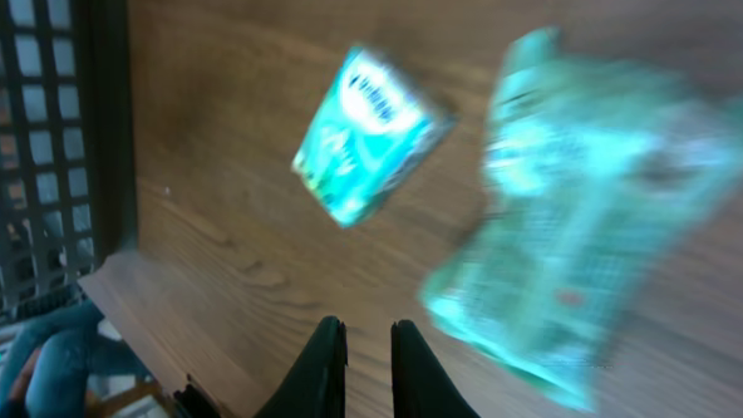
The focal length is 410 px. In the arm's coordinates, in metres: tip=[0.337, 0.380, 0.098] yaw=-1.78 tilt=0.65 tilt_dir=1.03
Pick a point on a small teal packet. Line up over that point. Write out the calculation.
Small teal packet: at (378, 127)
Going straight down, the gripper lands at: (489, 251)
Offset right in the image ≈ -0.055 m
Offset up in the image ≈ 0.042 m
Image right, in the arm's axes = (cos(yaw), sin(yaw)) = (cos(-1.78), sin(-1.78)) = (-0.208, -0.978)
Image up, in the arm's axes = (-sin(yaw), cos(yaw)) = (0.978, -0.208)
Move = offset right × image right + offset up × image up = -0.055 × (-0.208, -0.978) + 0.042 × (0.978, -0.208) = (0.053, 0.045) m
Goal = tip + move = (0.337, 0.380) + (0.053, 0.045) = (0.390, 0.425) m
Distance to move = √(0.053² + 0.045²) = 0.070 m
Lined up to begin with (within 0.02 m)? 0.070 ≥ 0.02, so no
